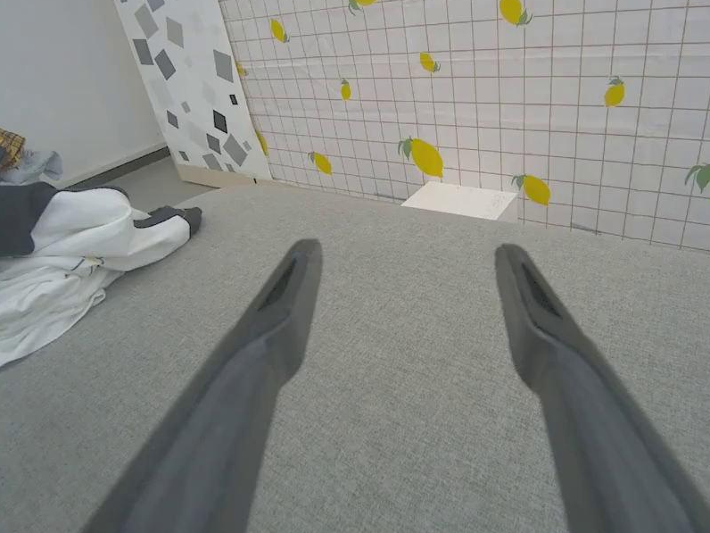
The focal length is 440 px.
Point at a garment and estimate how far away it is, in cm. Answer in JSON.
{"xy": [40, 289], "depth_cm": 32.3}
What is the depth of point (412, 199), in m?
0.979
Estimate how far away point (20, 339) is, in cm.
32.3
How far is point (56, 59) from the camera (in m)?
1.652
